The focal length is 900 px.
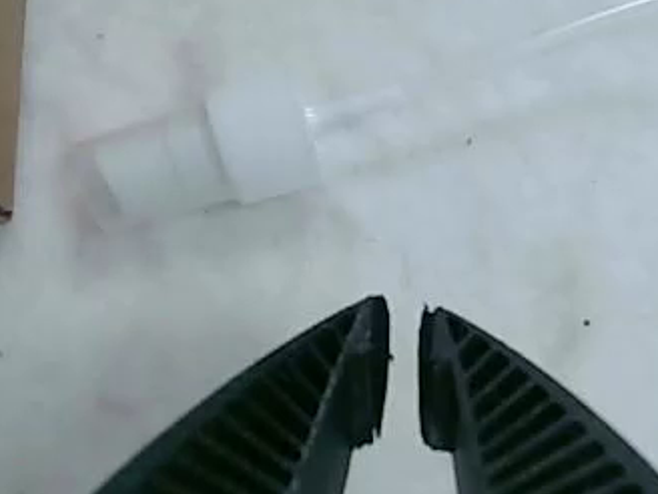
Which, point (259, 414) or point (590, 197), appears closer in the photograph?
point (259, 414)

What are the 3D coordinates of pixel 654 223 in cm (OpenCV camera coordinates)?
(6.9, -0.5, 18.4)

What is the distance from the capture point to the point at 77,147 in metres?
0.20

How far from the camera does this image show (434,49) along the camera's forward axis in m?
0.20

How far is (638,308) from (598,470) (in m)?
0.09

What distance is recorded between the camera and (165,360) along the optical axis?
18.2cm

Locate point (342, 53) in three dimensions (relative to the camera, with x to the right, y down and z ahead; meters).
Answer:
(0.003, -0.043, 0.202)

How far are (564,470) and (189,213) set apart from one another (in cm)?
11.2

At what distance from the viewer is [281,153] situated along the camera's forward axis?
7.18 inches

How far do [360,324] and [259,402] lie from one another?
24 millimetres

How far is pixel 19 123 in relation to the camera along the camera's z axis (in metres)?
0.20

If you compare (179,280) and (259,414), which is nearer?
(259,414)

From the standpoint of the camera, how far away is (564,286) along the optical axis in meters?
0.18

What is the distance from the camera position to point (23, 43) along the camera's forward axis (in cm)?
20.9

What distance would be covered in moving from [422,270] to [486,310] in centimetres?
1.5

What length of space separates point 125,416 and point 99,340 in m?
0.02

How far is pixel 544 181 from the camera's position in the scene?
18.9 centimetres

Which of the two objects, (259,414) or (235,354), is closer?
(259,414)

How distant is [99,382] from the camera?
7.14 inches

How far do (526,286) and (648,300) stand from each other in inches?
1.00

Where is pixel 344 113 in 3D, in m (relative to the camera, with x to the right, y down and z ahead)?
(0.003, -0.029, 0.197)
